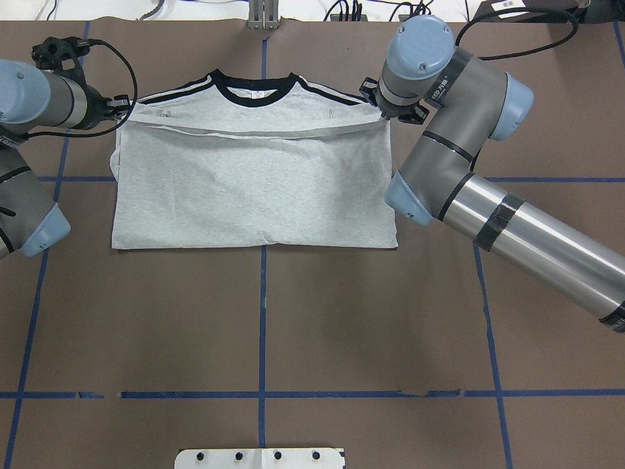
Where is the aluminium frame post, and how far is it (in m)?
(263, 14), 0.991 m
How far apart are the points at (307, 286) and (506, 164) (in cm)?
48.0
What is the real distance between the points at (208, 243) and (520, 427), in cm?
61.1
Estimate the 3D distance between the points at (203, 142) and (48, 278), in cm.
38.7
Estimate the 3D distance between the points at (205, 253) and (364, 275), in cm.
29.5
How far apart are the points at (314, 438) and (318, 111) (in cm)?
62.3
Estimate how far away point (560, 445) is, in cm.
73.7
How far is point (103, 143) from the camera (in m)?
0.927
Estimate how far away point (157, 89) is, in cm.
97.1
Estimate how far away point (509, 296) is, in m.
0.821
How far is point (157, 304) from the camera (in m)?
0.811
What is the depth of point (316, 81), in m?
0.977
